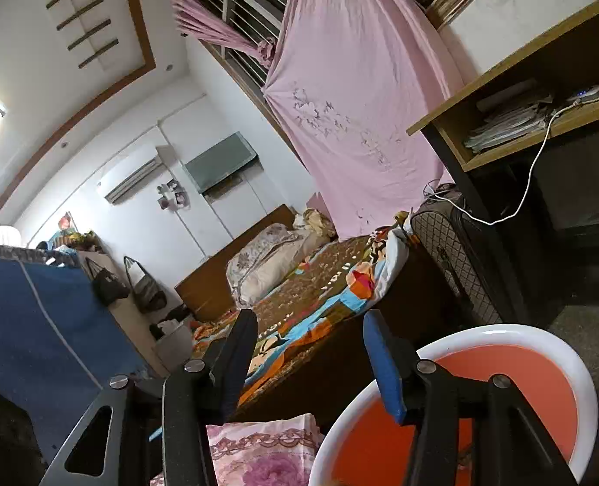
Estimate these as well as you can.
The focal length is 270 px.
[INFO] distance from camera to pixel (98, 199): 2377 mm
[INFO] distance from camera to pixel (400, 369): 75 mm
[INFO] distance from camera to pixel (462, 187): 519 mm
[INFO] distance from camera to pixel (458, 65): 580 mm
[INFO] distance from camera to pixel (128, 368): 1366 mm
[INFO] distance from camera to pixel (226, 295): 2495 mm
